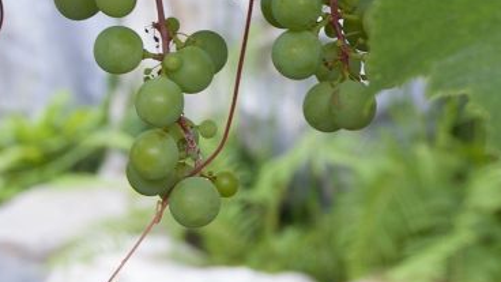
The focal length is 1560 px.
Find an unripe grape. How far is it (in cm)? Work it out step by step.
Location: (154, 154)
Edge pixels: (150, 179), (158, 130)
Size in the image = √((158 - 150)² + (179 - 130)²) = 50 px
True size ≈ 1.6 cm
Distance = focal length · true size / size in the image = 1560 · 1.6 / 50 = 49.9 cm
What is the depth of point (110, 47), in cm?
50.6
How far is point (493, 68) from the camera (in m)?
0.405
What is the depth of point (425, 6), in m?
0.420
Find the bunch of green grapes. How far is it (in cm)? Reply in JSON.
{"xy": [120, 44], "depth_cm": 50.5}
